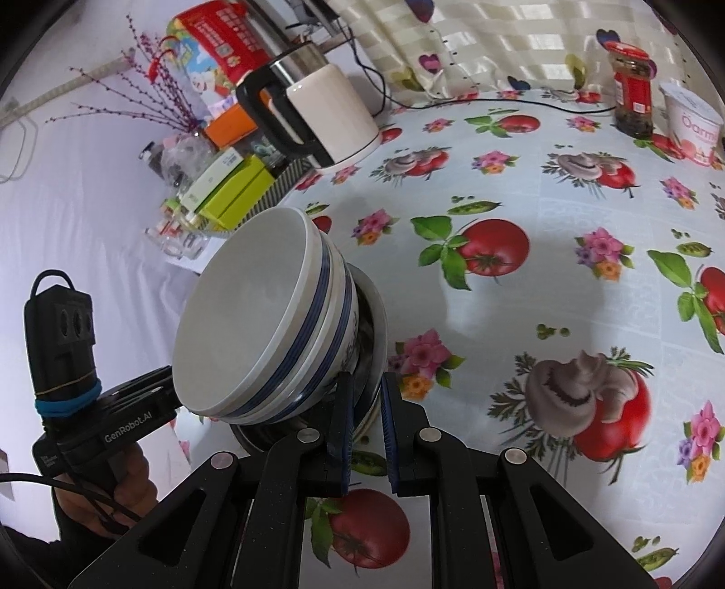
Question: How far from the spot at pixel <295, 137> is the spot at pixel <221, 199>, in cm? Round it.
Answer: 19

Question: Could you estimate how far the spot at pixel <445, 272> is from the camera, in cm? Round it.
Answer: 24

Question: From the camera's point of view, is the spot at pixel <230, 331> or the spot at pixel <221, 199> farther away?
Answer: spot at pixel <221, 199>

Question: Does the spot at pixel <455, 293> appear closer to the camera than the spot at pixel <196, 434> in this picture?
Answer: yes

